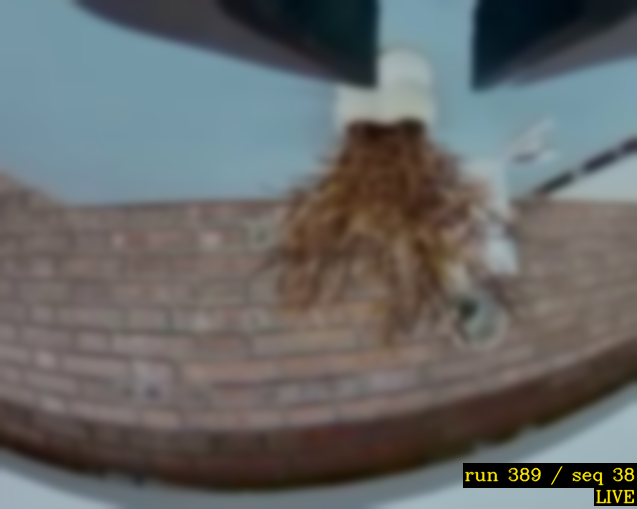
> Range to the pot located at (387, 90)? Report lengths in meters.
Around 0.218 m.
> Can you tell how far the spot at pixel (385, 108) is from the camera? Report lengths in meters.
I'd say 0.218 m.
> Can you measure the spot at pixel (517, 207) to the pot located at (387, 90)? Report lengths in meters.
It comes to 0.698 m.
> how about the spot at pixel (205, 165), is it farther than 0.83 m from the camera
no
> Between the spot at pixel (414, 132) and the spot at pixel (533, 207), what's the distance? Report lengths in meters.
Approximately 0.724 m.
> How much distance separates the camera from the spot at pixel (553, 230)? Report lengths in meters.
It's about 0.676 m away.
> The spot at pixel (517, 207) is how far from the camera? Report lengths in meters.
It's 0.688 m away.
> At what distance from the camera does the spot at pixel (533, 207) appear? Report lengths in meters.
0.686 m from the camera.
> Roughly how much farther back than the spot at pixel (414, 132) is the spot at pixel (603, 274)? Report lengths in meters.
Close to 0.434 m.
